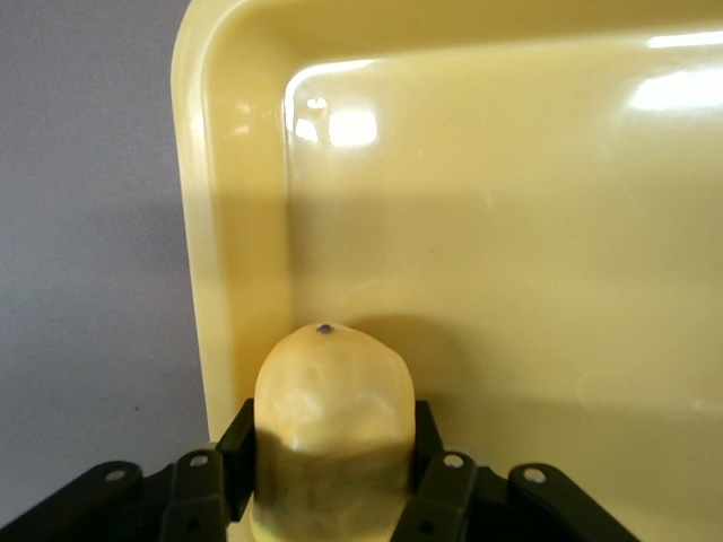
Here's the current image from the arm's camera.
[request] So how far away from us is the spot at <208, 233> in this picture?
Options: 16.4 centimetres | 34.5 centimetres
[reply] 16.4 centimetres
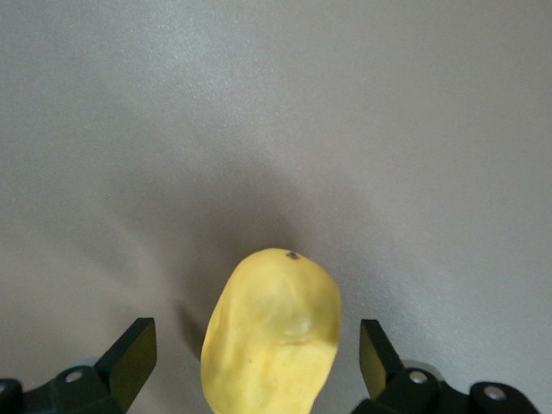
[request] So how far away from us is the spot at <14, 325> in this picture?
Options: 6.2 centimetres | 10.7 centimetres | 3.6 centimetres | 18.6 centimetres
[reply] 18.6 centimetres
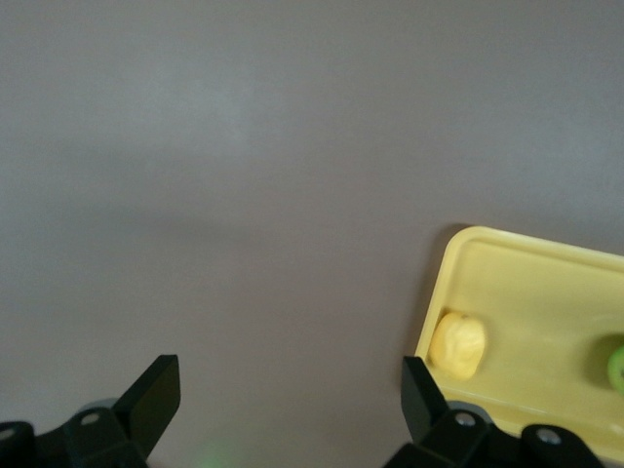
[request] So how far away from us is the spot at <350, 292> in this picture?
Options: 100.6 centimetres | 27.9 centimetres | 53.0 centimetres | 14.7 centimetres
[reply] 53.0 centimetres
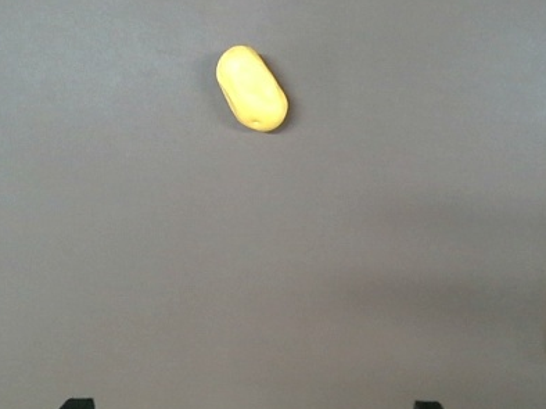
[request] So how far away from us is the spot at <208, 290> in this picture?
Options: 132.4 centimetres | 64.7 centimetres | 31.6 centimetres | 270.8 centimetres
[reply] 64.7 centimetres
